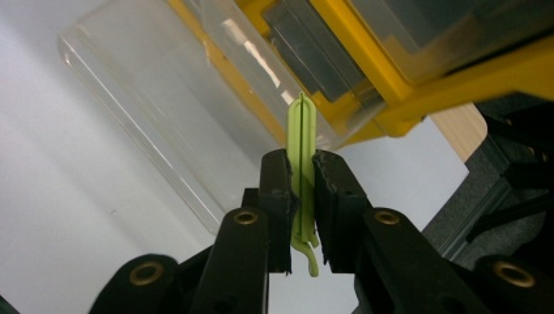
What is the true 3D distance from the point at (x=265, y=181) to the point at (x=332, y=191)?
About 1.9 cm
What is the true 3D distance from the point at (x=515, y=63) to the point at (x=357, y=80)?
About 14.2 cm
What is the true 3D distance from the point at (x=400, y=64) to the point at (x=64, y=20)?
About 34.4 cm
In this picture, how far from the camera is the point at (x=357, y=80)?
About 23.2 cm
